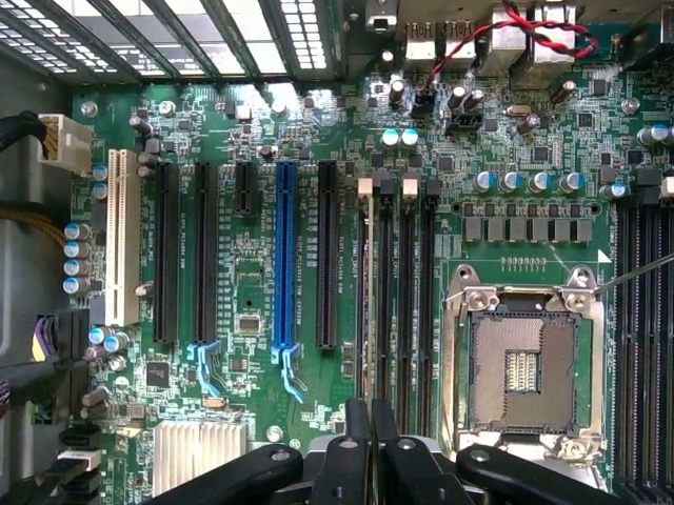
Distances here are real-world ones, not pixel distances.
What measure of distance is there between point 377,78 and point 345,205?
6.6 centimetres

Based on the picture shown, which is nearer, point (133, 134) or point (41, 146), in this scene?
point (41, 146)

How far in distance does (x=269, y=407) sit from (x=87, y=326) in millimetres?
103

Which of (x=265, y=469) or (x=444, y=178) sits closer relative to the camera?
(x=265, y=469)

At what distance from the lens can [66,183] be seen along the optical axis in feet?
0.706

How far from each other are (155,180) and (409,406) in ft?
0.559

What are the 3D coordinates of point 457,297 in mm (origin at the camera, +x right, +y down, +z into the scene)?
(59, 20, 203)

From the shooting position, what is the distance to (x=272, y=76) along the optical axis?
206mm

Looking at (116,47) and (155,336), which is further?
(155,336)

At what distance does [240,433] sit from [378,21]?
0.204 m

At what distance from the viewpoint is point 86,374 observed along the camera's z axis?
0.693ft

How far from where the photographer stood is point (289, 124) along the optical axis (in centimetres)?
21.0

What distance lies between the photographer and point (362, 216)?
20.1 centimetres

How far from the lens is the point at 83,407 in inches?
8.14

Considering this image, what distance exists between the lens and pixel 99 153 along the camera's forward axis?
215 millimetres

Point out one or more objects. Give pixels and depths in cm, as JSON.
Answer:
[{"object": "square CPU socket", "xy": [523, 363], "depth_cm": 20.0}, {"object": "ribbed silver heatsink", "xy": [201, 453], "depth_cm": 20.6}]

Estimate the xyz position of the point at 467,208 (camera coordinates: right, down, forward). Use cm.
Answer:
(6.4, -2.4, 20.3)

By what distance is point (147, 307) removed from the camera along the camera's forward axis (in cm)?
21.3
